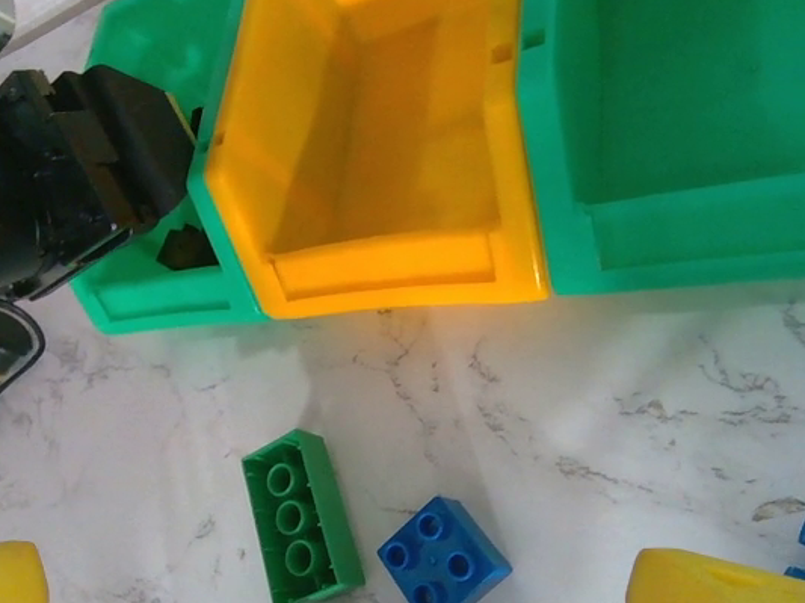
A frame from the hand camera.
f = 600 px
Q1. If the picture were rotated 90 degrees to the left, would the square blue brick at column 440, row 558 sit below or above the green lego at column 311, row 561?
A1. Above

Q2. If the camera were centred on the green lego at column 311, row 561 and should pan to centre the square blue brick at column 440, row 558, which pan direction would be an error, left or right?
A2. Left

